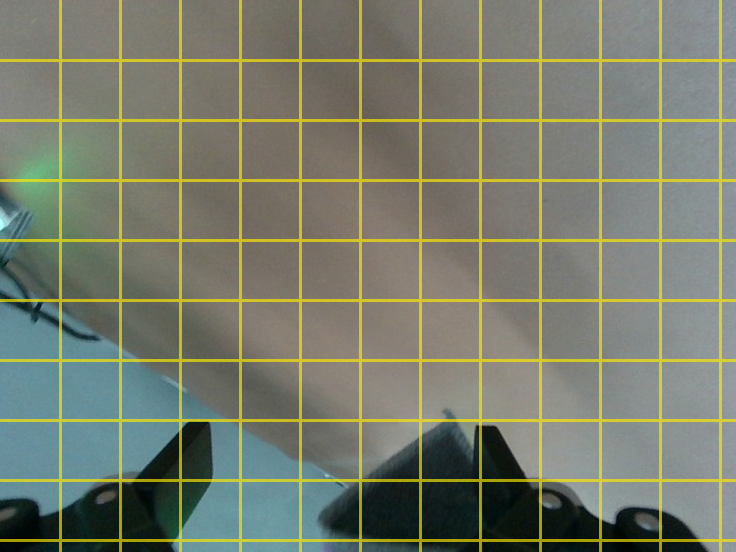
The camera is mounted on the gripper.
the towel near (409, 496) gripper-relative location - Right 3.2 cm; down 6.9 cm; forward 8.5 cm
